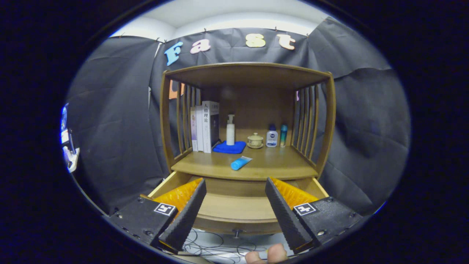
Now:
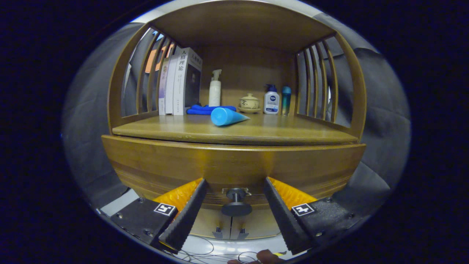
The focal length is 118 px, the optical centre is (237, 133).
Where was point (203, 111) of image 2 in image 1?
[224, 150]
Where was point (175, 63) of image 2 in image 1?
[200, 115]
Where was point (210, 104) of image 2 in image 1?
[227, 142]
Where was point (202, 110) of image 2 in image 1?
[223, 150]
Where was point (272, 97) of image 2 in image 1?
[271, 135]
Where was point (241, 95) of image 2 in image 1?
[250, 133]
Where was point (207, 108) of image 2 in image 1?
[226, 147]
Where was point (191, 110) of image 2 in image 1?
[215, 149]
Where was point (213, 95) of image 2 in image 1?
[229, 136]
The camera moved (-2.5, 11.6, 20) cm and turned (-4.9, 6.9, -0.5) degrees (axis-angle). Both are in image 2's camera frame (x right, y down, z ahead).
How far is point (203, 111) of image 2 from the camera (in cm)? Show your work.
Same point in image 1: (224, 150)
Lens distortion: too large to triangulate
Depth by eye: about 33.4 cm
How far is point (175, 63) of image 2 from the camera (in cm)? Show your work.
Same point in image 1: (200, 115)
Lens distortion: too large to triangulate
Depth by eye: about 26.2 cm
